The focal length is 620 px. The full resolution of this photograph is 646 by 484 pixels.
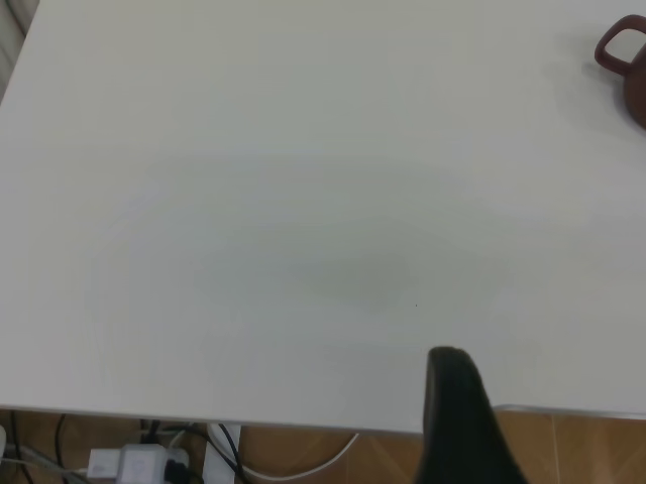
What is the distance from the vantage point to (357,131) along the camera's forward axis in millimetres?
559

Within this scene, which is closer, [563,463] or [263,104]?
[263,104]

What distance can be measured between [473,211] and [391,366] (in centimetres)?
15.4

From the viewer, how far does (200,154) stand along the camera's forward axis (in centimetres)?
54.8

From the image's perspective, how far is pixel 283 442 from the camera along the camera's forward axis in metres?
1.26

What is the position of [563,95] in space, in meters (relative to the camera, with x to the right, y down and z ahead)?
(0.216, -0.143, 0.576)

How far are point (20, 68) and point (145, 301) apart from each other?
27.6 cm

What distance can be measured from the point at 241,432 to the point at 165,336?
2.800 ft

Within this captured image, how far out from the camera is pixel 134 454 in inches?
43.32

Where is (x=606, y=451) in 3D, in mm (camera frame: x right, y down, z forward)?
(553, 406, 1252)

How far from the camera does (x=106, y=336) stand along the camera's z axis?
0.48 metres

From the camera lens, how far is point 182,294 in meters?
0.49

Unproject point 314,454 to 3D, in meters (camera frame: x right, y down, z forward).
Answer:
(-0.031, 0.414, 1.252)

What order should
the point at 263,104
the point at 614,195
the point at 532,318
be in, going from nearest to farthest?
the point at 532,318 < the point at 614,195 < the point at 263,104

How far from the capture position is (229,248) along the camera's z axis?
0.51 metres

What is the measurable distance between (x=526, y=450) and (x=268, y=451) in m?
0.52

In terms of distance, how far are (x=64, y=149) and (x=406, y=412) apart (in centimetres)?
36.9

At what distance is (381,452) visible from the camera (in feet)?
4.11

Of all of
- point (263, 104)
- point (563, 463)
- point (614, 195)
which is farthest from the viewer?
point (563, 463)

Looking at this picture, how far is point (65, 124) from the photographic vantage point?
56.0cm

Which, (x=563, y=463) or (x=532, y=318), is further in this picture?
(x=563, y=463)

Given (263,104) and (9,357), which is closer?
(9,357)

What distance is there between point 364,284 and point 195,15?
32.9 centimetres
